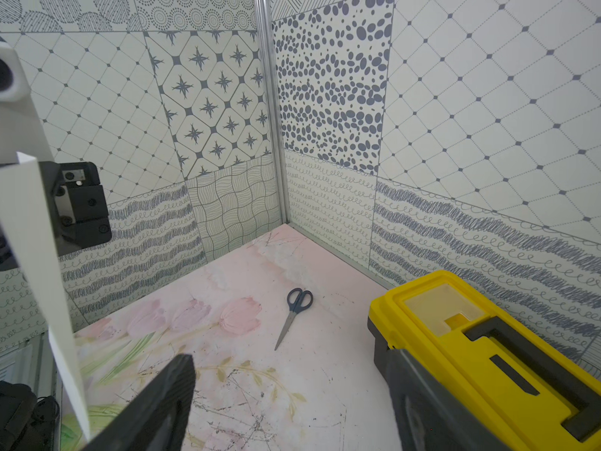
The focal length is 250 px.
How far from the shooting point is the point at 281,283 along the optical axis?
720 millimetres

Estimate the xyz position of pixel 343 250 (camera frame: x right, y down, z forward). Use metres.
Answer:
(0.137, 0.076, 0.833)

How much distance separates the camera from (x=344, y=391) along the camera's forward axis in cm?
48.5

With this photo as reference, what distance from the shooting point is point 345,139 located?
661mm

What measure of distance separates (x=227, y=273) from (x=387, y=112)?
0.591 metres

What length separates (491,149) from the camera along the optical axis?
0.432 meters

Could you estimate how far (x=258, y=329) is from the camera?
60.3 cm

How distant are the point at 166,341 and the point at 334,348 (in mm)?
393

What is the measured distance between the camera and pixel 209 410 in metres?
0.466

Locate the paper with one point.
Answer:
(32,253)

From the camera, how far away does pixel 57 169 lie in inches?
6.80

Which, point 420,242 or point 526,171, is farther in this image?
point 420,242

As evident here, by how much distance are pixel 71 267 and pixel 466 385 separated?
840 mm

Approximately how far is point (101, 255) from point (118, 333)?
7.71 inches

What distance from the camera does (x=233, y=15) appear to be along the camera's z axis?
0.668 metres

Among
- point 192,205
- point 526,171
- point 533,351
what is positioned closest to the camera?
point 533,351

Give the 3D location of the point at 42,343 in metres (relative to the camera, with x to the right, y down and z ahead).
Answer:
(-0.641, 0.273, 0.599)

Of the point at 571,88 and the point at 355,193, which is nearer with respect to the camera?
the point at 571,88
